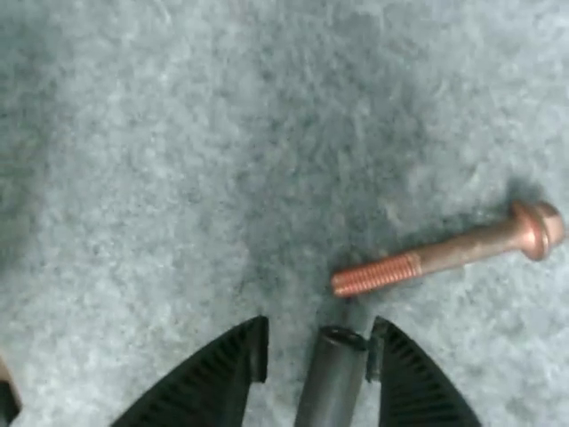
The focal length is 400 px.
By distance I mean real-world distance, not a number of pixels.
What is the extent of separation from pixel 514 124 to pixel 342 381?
0.316ft

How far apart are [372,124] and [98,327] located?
4.50 inches

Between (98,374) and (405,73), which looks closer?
(405,73)

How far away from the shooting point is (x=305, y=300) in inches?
5.39

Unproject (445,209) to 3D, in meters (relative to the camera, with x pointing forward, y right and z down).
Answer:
(0.130, 0.049, -0.001)

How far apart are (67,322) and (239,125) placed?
0.089 metres

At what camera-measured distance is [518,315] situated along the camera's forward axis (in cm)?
13.8

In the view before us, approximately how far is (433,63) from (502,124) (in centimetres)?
2.9

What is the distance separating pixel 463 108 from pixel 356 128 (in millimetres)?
33

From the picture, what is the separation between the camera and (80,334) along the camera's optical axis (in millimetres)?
139

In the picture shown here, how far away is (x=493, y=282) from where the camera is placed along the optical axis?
0.445 feet

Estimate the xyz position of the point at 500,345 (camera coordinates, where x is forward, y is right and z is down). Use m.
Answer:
(0.141, 0.072, 0.046)

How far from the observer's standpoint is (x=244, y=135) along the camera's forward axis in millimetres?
124

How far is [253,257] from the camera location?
13.3cm

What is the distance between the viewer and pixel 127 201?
128 mm

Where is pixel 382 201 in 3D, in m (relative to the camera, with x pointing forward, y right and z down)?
(0.130, 0.028, -0.004)

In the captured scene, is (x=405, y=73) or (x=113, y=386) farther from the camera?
(x=113, y=386)

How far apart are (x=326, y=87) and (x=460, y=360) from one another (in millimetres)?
104

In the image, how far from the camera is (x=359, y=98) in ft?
0.402

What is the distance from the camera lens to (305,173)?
5.02 inches
